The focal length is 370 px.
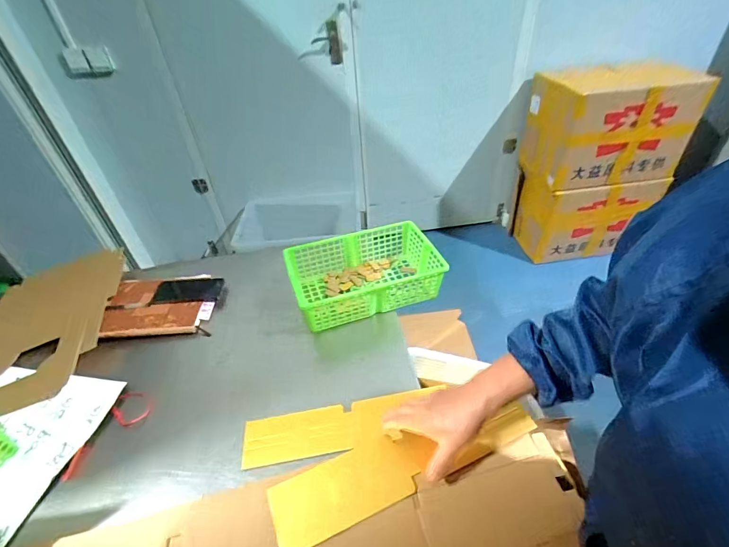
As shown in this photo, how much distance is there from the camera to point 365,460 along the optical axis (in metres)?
0.510

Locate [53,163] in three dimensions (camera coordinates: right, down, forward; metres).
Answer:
(-1.274, -0.453, 1.520)

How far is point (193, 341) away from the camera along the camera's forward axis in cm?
82.1

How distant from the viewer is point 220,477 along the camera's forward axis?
1.981ft

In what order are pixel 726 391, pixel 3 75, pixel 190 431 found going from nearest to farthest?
pixel 726 391 < pixel 190 431 < pixel 3 75

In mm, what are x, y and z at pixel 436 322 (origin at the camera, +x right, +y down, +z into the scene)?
(318, 215, 1627)

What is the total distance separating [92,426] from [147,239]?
1.416 metres

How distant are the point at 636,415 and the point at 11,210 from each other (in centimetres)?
227.8

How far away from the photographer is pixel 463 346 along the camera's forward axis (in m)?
1.592

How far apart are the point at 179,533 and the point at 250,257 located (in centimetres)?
70.0

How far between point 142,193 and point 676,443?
2.079 m

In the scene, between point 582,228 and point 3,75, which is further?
point 582,228

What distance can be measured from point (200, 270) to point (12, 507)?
0.542m

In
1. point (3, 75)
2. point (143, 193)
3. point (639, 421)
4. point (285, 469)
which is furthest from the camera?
point (143, 193)

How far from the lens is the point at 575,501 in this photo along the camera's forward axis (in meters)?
0.464

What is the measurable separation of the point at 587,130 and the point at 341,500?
167.6 cm

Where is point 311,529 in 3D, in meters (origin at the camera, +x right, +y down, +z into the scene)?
(-0.064, 0.310, 0.448)

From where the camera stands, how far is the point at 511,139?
2.053 m

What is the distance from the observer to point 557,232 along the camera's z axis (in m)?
1.804

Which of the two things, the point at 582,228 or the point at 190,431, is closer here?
the point at 190,431

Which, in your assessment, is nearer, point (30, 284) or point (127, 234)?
point (30, 284)

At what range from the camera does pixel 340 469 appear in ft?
1.646

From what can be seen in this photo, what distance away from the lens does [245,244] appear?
1.633 m
